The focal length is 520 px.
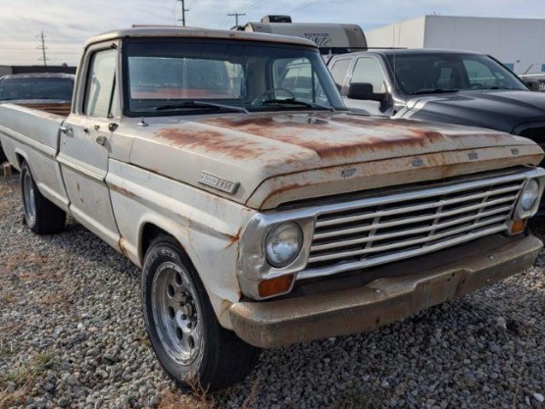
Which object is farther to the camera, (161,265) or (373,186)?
(161,265)

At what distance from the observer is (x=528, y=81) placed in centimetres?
760

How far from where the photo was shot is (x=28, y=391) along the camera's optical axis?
2.90m

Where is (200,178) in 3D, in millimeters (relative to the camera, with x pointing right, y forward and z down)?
(-342, 2471, -121)

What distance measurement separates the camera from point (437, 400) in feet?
9.30

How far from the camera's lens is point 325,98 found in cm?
416

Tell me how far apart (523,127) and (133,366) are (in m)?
3.90

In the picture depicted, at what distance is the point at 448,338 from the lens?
3481 millimetres

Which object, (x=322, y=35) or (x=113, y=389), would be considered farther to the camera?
(x=322, y=35)

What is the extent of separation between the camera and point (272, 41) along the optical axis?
398 cm

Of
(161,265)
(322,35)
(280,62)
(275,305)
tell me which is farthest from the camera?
(322,35)

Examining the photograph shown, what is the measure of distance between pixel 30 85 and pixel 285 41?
7.74m

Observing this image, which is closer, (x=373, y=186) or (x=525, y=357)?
(x=373, y=186)

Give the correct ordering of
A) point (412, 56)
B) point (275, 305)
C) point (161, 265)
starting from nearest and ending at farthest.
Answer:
1. point (275, 305)
2. point (161, 265)
3. point (412, 56)

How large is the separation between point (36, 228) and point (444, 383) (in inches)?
181

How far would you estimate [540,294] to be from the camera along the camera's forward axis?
13.6ft

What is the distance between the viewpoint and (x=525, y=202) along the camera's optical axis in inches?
124

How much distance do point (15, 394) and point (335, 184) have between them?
6.87 feet

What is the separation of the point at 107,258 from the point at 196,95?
2.20 metres

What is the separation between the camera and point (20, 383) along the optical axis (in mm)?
2961

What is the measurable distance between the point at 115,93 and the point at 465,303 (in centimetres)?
299

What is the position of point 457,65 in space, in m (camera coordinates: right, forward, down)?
(2.36, 6.69, -1.78)

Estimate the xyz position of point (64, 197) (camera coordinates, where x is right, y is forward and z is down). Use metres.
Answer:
(-1.82, 4.54, -0.06)
